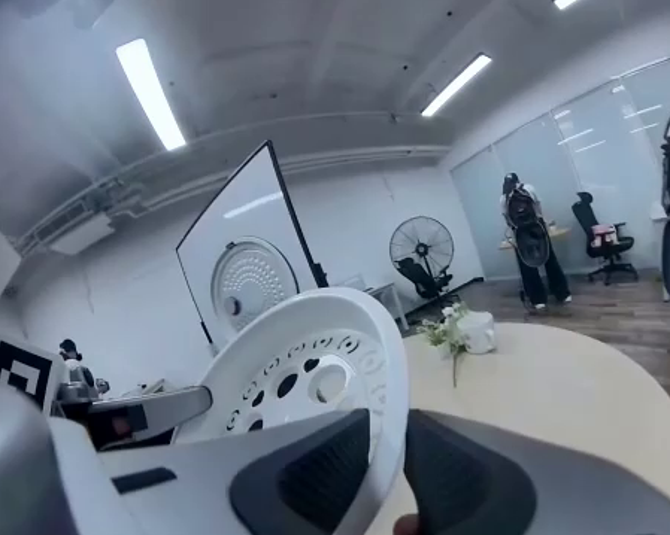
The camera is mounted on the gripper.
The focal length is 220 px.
(1) distance from camera to point (329,146)? Measure in m. Round it.
Solution: Point (329,146) sits about 3.5 meters away.
(2) depth of the tray at (296,365)
Measure in m. Round it.
Solution: Maybe 0.2 meters.
(3) Less than 3 meters between the lens and point (406,216)? (yes/no)
Solution: no
(4) How far into the scene is point (414,182), counting from the camera? Measure in m. Round it.
Solution: Close to 3.9 meters.
(5) Roughly how far is point (396,234) from the tray at (296,365) in the actual scene? Measure in m. Round it.
Solution: Around 2.6 meters.
